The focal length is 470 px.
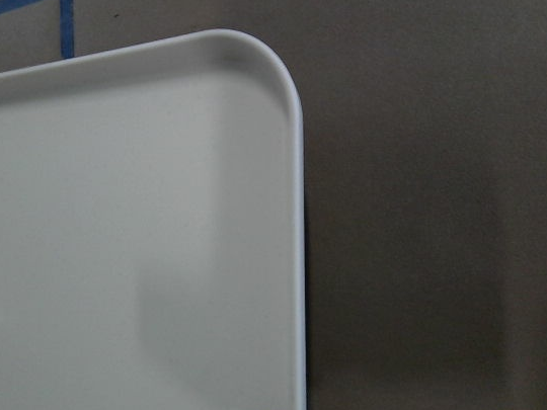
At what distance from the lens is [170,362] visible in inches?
7.72

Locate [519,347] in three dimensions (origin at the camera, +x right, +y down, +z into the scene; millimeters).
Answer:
(86, 50, 168)

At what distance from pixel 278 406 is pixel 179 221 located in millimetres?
84

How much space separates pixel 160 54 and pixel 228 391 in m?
0.143

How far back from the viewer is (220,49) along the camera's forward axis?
0.636ft

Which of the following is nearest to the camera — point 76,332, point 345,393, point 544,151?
point 544,151

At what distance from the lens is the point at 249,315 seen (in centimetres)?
18.9

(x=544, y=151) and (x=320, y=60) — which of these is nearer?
(x=544, y=151)

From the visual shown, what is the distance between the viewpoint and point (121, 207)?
20.7 cm

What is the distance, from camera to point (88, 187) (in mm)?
214

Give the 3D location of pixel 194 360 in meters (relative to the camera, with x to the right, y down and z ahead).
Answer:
(-0.032, 0.064, 0.193)

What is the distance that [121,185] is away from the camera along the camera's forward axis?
0.208 metres

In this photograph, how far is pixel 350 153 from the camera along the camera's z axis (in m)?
0.192

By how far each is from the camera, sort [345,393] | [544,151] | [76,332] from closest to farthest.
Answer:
[544,151] → [345,393] → [76,332]

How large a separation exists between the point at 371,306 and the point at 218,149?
8.9cm

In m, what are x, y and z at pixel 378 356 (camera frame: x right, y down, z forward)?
(0.041, 0.059, 0.186)

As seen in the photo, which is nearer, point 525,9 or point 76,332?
point 525,9

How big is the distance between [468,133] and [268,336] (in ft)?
0.356

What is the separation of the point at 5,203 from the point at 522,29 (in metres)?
0.240

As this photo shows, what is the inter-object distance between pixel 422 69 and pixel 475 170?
44mm

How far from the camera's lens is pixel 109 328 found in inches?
8.13

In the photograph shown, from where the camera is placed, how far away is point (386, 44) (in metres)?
0.188
